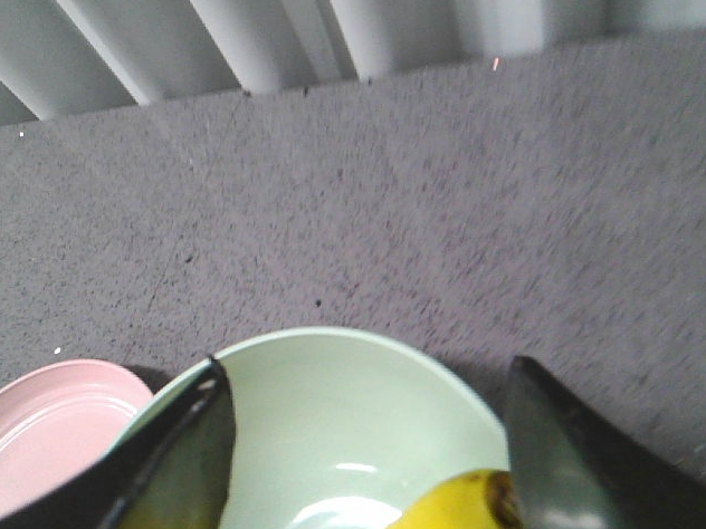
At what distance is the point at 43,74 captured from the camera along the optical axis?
616 millimetres

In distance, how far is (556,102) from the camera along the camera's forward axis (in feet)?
1.323

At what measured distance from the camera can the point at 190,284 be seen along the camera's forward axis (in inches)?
16.65

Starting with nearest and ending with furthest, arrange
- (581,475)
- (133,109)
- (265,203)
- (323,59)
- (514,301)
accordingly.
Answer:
(581,475) < (514,301) < (265,203) < (323,59) < (133,109)

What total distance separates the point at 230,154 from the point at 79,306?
182 mm

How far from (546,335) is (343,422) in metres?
0.124

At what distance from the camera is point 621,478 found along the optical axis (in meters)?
0.070

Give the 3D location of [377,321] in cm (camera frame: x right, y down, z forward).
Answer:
(1.5, 3.6, 34.7)

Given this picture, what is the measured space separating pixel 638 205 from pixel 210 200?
33.0 cm

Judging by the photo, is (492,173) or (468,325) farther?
(492,173)

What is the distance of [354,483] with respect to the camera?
11.00 inches

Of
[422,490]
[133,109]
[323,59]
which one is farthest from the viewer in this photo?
[133,109]

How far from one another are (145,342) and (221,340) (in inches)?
2.55

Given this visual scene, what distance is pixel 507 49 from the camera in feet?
1.517

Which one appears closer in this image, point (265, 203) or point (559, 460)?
point (559, 460)

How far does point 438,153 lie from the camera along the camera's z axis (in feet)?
1.357

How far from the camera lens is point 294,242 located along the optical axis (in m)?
0.412

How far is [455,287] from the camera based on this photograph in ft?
1.124

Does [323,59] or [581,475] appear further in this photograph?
[323,59]

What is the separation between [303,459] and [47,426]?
208 millimetres

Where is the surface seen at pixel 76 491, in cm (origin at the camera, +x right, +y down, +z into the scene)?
(-3.6, 3.0, 7.3)

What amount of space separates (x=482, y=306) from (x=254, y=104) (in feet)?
1.078

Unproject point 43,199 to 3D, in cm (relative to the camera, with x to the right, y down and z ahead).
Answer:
(-31.7, -6.7, 56.6)
